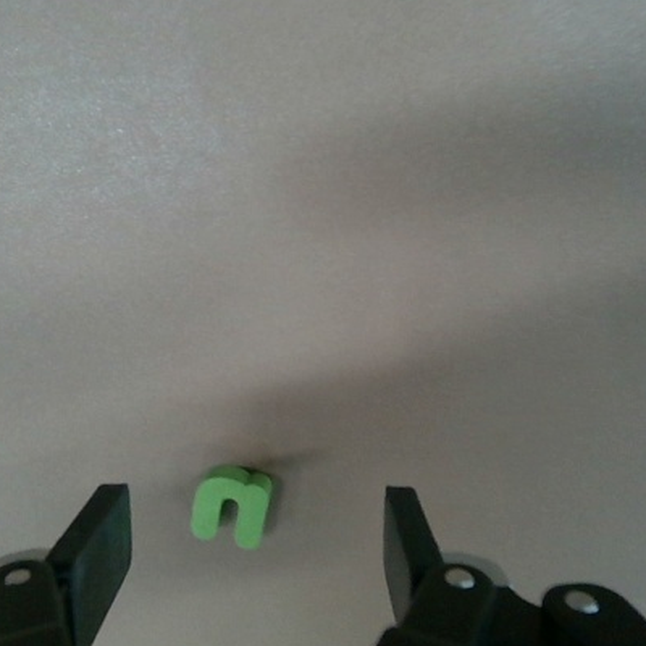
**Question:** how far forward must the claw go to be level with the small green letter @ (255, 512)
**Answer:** Close to 35 mm.

